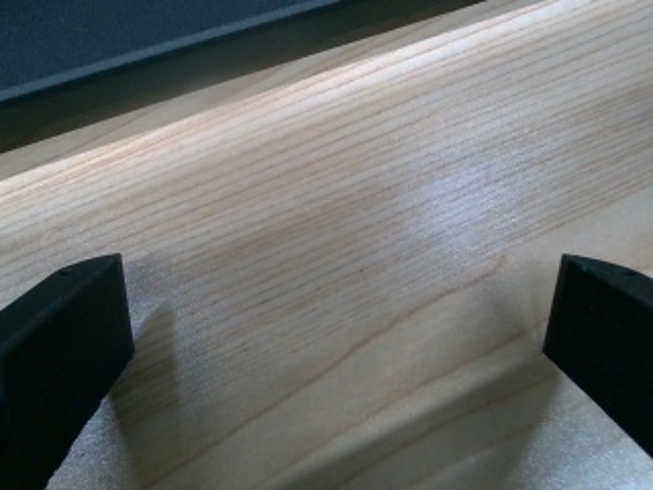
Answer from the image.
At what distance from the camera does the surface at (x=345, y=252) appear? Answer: ~14.2 centimetres
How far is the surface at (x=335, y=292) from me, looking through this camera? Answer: ~13.7 centimetres
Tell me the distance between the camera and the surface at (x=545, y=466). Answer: ~12.6 centimetres
